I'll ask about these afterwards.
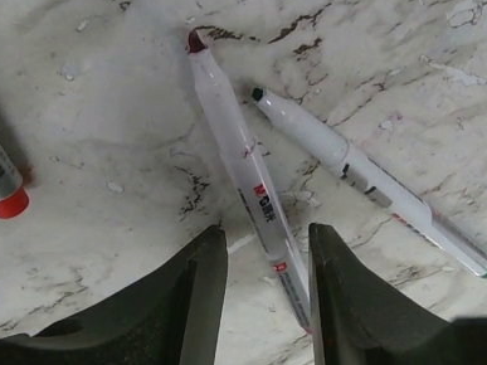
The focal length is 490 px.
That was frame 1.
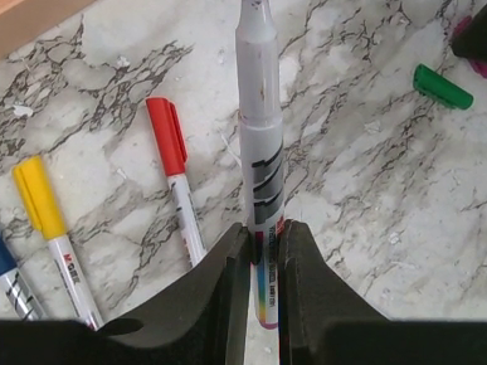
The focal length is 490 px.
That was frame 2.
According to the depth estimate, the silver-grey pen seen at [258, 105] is 10.6 cm from the camera.
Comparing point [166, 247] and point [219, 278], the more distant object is point [166, 247].
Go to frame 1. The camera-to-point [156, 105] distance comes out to 12.0 cm.
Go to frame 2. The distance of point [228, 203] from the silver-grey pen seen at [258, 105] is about 17.0 cm.
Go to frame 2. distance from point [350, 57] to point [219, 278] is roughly 22.6 cm
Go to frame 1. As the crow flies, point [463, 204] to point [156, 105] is 11.0 cm.
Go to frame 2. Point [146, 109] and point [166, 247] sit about 7.4 cm from each other.
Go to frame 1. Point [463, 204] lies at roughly 16.4 cm from the camera.
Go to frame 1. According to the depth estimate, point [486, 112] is 13.5 cm from the camera.
